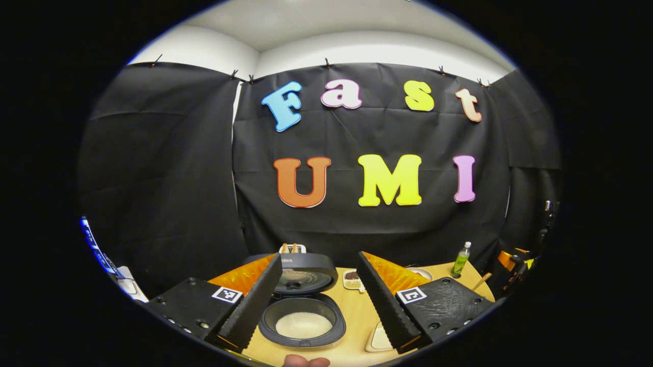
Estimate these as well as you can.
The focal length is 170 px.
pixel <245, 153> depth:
85.5 centimetres
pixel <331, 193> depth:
81.1 centimetres
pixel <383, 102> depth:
72.8 centimetres
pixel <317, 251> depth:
82.1 centimetres
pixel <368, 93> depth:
73.6 centimetres
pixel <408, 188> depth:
74.2 centimetres
